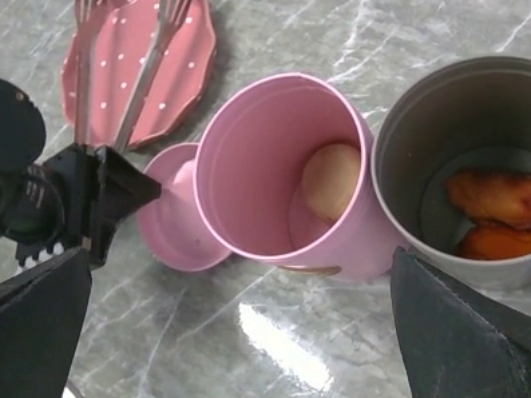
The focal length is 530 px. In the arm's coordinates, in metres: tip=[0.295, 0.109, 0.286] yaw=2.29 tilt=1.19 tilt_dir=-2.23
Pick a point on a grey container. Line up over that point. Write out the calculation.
Grey container: pixel (515, 112)
Spot straight below the gripper: (417, 309)
Error right in the image ~ 0.081 m
Error up in the image ~ 0.106 m
Image right, in the arm's axes = (cos(yaw), sin(yaw)) = (cos(2.29), sin(2.29)) = (-0.659, 0.752)
Image up, in the arm's axes = (-sin(yaw), cos(yaw)) = (-0.752, -0.659)
Move = error right * image right + error up * image up = 0.081 * (-0.659, 0.752) + 0.106 * (-0.752, -0.659) = (-0.133, -0.009) m
Goal = tip + move = (0.295, 0.109) + (-0.133, -0.009) = (0.162, 0.100) m
Length of the move = sqrt((-0.133)**2 + (-0.009)**2) = 0.133 m
Lined up to begin with (within 0.02 m)? 0.133 >= 0.02, so no
